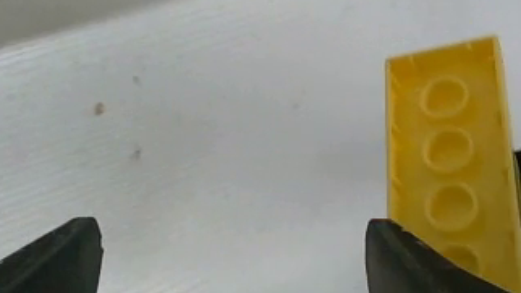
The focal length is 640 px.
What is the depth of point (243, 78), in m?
0.34
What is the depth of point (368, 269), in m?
0.15
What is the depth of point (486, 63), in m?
0.17
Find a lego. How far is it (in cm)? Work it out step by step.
Location: (453, 193)
Endpoints: (388, 181), (515, 167)
Size in pixels = sqrt((515 - 388)**2 + (181 - 167)**2) = 128 px
Actual size ~ 3.2 cm
Distance from the camera = focal length * actual size / size in pixels = 640 * 3.2 / 128 = 16.0 cm
